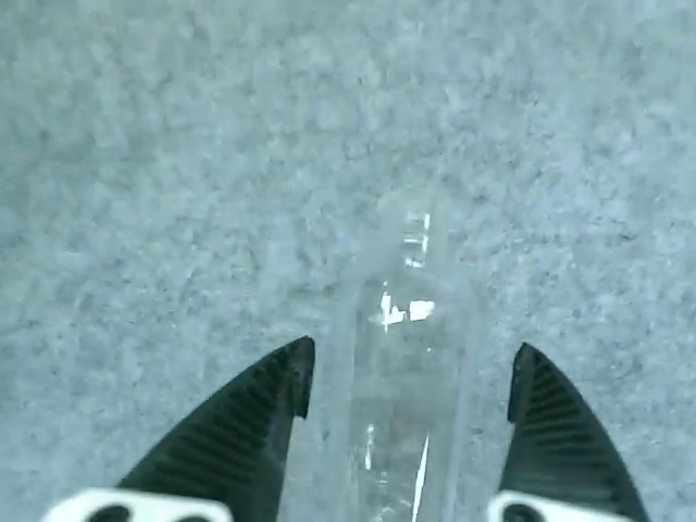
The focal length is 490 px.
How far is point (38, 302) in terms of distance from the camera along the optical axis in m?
0.164

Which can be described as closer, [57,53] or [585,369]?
[57,53]

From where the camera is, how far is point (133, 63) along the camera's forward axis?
143mm

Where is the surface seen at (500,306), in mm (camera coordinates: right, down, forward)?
(47, 15, 163)

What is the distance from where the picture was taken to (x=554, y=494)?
3.03 inches

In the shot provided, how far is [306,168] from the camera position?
0.150 meters

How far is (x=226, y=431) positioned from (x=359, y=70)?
104mm

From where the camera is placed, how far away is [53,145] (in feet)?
0.489

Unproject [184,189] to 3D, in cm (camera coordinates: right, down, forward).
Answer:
(-5.5, -2.2, 15.3)

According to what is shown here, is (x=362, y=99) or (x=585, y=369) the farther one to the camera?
(x=585, y=369)

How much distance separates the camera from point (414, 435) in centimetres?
17.8

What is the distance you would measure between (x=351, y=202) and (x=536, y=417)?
8.4 centimetres

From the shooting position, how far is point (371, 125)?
14.7 centimetres

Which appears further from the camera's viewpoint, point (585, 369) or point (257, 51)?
point (585, 369)

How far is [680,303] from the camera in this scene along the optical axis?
6.39 inches

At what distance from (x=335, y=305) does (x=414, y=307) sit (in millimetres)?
27

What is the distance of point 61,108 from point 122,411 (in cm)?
10.4

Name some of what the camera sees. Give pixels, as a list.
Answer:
- clear bottle (409, 434)
